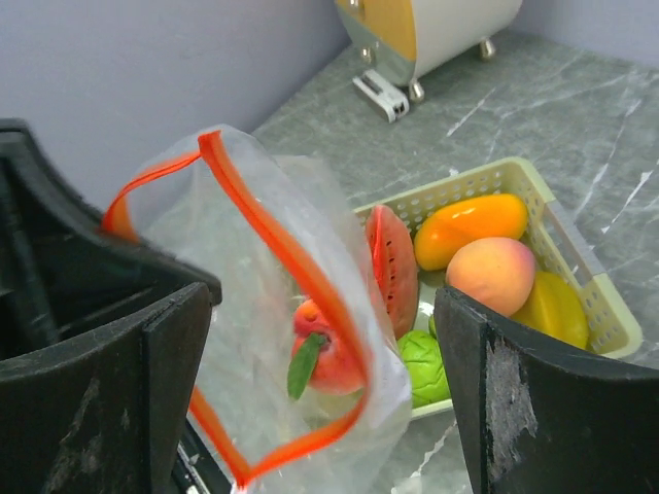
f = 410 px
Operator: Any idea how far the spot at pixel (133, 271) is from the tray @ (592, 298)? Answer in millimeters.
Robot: 343
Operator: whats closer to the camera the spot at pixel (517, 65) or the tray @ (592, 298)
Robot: tray @ (592, 298)
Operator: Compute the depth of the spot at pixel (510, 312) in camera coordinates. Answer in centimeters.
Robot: 35.6
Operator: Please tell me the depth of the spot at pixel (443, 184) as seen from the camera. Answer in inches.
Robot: 16.4
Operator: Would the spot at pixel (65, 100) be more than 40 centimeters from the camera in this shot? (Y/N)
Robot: Y.
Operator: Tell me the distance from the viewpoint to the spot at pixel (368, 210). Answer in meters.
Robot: 0.428
